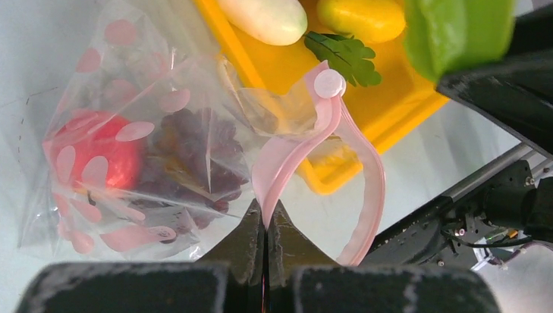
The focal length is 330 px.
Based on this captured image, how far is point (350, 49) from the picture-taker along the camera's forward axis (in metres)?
0.361

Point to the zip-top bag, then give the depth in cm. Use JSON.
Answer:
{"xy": [137, 133], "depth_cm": 30.4}

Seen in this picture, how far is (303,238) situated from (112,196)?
239 millimetres

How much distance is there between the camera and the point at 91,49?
1.035 ft

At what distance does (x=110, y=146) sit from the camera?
28.8 cm

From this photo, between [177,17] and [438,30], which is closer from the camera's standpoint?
[438,30]

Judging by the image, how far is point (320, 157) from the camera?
37.9cm

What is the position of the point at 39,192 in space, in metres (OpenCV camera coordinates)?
(-0.225, 0.034, 0.302)

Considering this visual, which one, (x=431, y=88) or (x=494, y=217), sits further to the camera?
(x=494, y=217)

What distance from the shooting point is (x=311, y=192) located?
0.409 m

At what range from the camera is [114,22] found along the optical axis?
321 mm

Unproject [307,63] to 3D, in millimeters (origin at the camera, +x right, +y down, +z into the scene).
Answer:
(38, -114, 402)

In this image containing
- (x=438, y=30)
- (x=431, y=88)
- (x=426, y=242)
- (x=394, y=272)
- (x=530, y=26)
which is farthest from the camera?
(x=426, y=242)

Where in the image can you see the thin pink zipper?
(304, 144)

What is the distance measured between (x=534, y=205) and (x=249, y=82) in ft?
1.308

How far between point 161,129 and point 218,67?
9.5cm

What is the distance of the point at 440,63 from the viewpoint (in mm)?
185

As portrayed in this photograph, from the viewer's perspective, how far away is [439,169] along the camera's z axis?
19.14 inches

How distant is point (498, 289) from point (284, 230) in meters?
0.589
